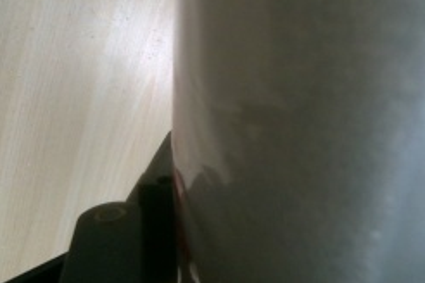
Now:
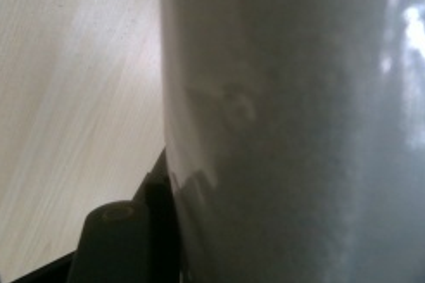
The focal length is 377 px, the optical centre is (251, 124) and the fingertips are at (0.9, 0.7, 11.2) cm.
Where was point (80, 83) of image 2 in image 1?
[116, 106]
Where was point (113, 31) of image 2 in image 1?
[141, 53]
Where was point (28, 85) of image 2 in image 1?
[71, 115]
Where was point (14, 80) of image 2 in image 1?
[59, 112]
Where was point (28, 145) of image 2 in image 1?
[77, 171]
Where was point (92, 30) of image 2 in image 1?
[122, 55]
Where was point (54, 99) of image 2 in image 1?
[95, 124]
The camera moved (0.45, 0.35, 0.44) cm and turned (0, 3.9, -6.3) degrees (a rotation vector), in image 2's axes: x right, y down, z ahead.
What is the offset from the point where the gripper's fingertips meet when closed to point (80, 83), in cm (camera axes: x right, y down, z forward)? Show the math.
Match in image 1: (116, 106)
Lens distortion: small
Corrected for the turn = (116, 106) rotated by (0, -3.9, 6.3) degrees = (89, 89)
Parallax in x = 89 − 80 = 9 px, too small to triangulate
Estimated depth ≈ 23.4 cm
Right of the camera = (x − centre x) × depth / focal length = (80 − 251) × 23.4 / 377 = -10.6 cm
Down from the camera = (y − centre y) × depth / focal length = (83 − 124) × 23.4 / 377 = -2.5 cm
From the fingertips = (right, down, depth) − fingertips = (-10.6, -2.5, 23.4) − (0.9, 0.7, 11.2) = (-11.5, -3.2, 12.2) cm
Is that point where the fingertips would close? no
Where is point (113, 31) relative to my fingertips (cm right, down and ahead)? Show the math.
Match in image 1: (141, 53)
Lens distortion: small
Corrected for the turn = (141, 53) rotated by (0, -3.9, 6.3) degrees = (121, 38)
Parallax in x = 121 − 113 = 8 px, too small to triangulate
Estimated depth ≈ 24.6 cm
Right of the camera = (x − centre x) × depth / focal length = (113 − 251) × 24.6 / 377 = -9.0 cm
Down from the camera = (y − centre y) × depth / focal length = (31 − 124) × 24.6 / 377 = -6.1 cm
From the fingertips = (right, down, depth) − fingertips = (-9.0, -6.1, 24.6) − (0.9, 0.7, 11.2) = (-9.9, -6.8, 13.4) cm
Is that point where the fingertips would close? no
